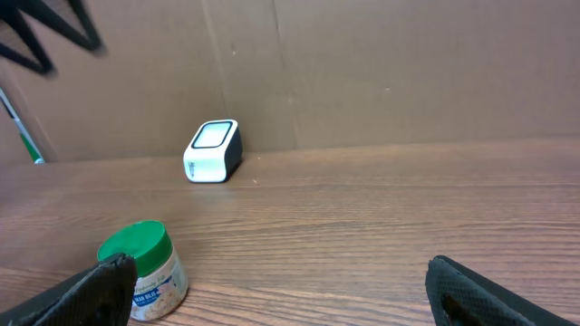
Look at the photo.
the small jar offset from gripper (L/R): 14.8cm left
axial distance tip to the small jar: 16.2cm
